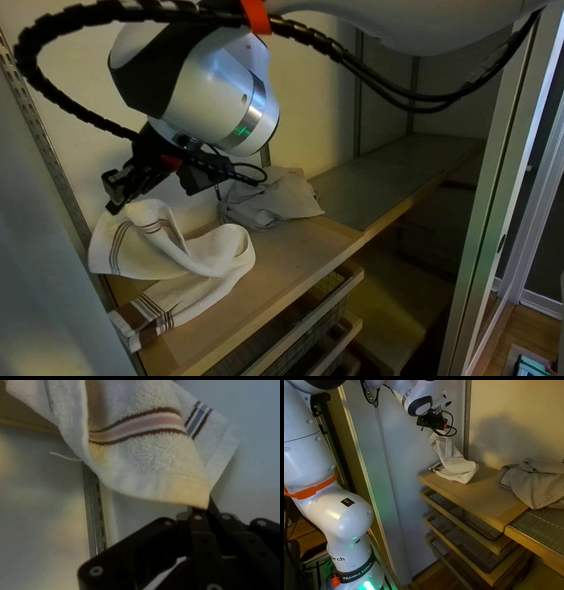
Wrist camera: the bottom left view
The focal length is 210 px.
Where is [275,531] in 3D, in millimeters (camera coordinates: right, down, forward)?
(71, 24, 106)

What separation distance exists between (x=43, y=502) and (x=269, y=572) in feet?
1.465

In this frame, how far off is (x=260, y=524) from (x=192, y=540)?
45 mm

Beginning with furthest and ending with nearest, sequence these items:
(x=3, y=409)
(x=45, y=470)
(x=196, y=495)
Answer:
(x=45, y=470) → (x=3, y=409) → (x=196, y=495)

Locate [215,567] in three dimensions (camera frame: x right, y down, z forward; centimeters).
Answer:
(2.7, 3.0, 7.6)

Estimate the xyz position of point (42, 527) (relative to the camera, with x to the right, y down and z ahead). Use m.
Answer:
(-0.186, 0.083, 0.431)

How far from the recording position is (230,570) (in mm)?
84

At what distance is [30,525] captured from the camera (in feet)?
1.384

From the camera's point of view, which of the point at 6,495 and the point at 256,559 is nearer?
the point at 256,559

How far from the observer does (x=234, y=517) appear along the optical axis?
0.123 metres

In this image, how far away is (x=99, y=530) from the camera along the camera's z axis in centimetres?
47.0

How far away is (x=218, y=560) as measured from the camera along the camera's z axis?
0.268ft

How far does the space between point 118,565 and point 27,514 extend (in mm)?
394

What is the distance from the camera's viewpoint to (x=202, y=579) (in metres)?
0.070

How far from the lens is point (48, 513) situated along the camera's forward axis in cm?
44.6

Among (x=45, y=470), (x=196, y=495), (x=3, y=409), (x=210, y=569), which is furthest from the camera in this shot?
(x=45, y=470)

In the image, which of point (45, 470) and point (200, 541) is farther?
point (45, 470)

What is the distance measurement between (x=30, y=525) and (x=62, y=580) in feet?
0.392

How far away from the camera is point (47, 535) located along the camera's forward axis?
0.430 metres

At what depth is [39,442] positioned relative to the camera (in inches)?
19.20

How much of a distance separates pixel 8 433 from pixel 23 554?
240 mm

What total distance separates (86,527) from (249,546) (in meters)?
0.421

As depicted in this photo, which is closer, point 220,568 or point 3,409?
point 220,568
